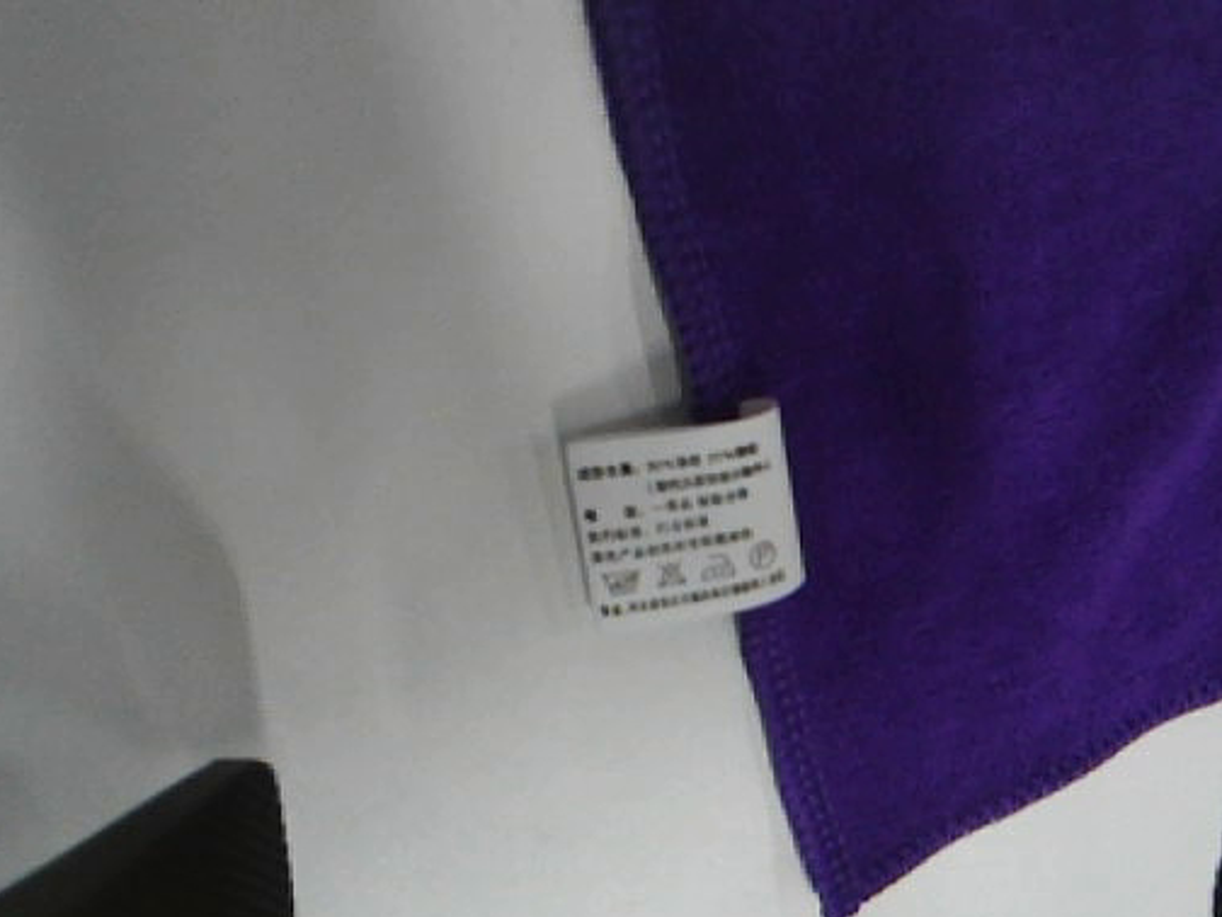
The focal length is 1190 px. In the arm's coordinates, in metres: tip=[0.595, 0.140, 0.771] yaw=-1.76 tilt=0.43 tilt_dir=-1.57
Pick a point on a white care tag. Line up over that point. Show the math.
White care tag: at (682, 510)
Going straight down, the gripper lands at: (626, 693)
Offset right in the picture: about 0.006 m
Offset up in the picture: about 0.025 m
Picture right, in the arm's axes = (cos(yaw), sin(yaw)) = (cos(-1.76), sin(-1.76)) = (-0.188, -0.982)
Picture up, in the arm's axes = (-sin(yaw), cos(yaw)) = (0.982, -0.188)
Move = offset right * picture right + offset up * picture up = 0.006 * (-0.188, -0.982) + 0.025 * (0.982, -0.188) = (0.023, -0.011) m
Target = tip + move = (0.595, 0.140) + (0.023, -0.011) = (0.618, 0.129) m
Length of the move = sqrt(0.023^2 + (-0.011)^2) = 0.025 m
Lined up before moving (within 0.02 m)? 0.025 >= 0.02, so no
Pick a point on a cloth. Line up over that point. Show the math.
Cloth: at (1131, 304)
Going straight down, the gripper lands at: (626, 693)
Offset right in the picture: about 0.078 m
Offset up in the picture: about 0.048 m
Picture right, in the arm's axes = (cos(yaw), sin(yaw)) = (cos(-1.76), sin(-1.76)) = (-0.188, -0.982)
Picture up, in the arm's axes = (-sin(yaw), cos(yaw)) = (0.982, -0.188)
Move = offset right * picture right + offset up * picture up = 0.078 * (-0.188, -0.982) + 0.048 * (0.982, -0.188) = (0.032, -0.086) m
Target = tip + move = (0.595, 0.140) + (0.032, -0.086) = (0.627, 0.054) m
Length of the move = sqrt(0.032^2 + (-0.086)^2) = 0.092 m
Lined up before moving (within 0.02 m)? 0.092 >= 0.02, so no
